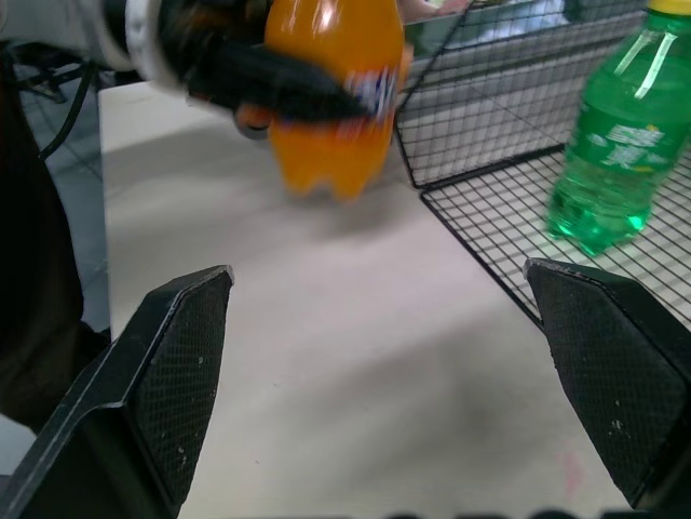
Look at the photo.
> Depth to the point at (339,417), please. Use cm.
21 centimetres
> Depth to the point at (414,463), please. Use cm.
19 centimetres
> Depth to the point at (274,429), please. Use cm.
21 centimetres
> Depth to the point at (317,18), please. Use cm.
17 centimetres
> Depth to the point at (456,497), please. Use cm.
18 centimetres
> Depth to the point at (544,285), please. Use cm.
9 centimetres
